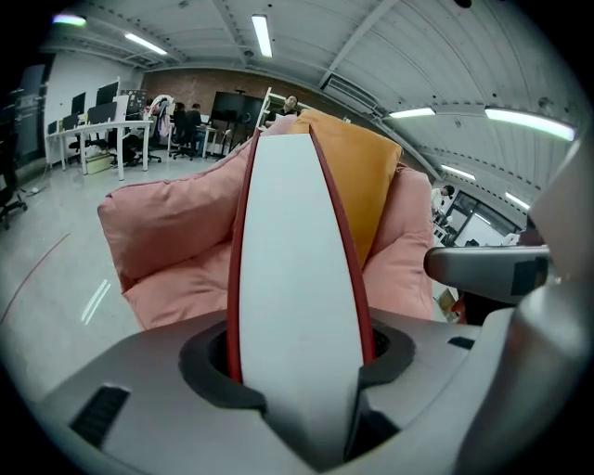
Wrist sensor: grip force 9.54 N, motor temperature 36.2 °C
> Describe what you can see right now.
I see a tapering white object with dark red edges in front of a soft pink seat with a mustard-yellow cushion, in an open office with desks and a few people in the background.
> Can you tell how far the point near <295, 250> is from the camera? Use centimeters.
6.1
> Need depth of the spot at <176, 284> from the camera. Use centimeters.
20.0
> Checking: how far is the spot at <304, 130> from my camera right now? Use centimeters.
36.6
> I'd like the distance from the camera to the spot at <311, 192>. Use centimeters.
7.6
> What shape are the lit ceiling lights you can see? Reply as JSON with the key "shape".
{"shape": "long rectangle"}
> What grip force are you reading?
9.54 N
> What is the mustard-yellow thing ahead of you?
It looks like a cushion.
